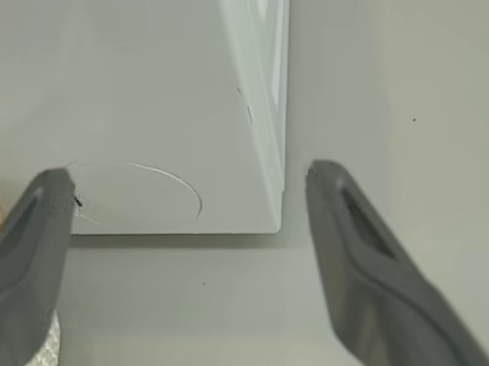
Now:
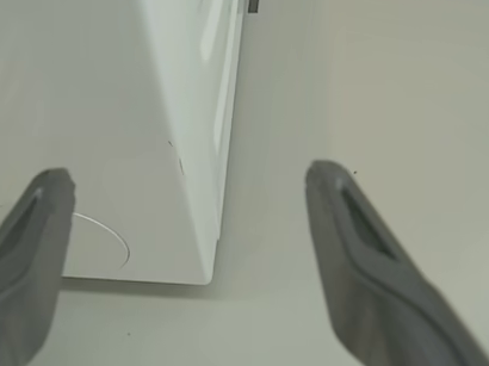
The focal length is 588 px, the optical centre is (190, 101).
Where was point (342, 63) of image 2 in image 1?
[394, 17]
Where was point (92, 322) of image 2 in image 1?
[172, 275]
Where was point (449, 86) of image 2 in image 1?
out of view
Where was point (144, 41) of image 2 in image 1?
out of view
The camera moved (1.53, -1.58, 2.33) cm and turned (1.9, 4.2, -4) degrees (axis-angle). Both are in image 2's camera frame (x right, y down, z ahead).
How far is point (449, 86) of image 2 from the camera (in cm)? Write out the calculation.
Same point in image 1: out of view, so can't triangulate
Depth ≈ 58.5 cm
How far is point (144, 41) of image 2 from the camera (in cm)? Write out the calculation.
Same point in image 1: out of view, so can't triangulate
Depth ≈ 26.1 cm
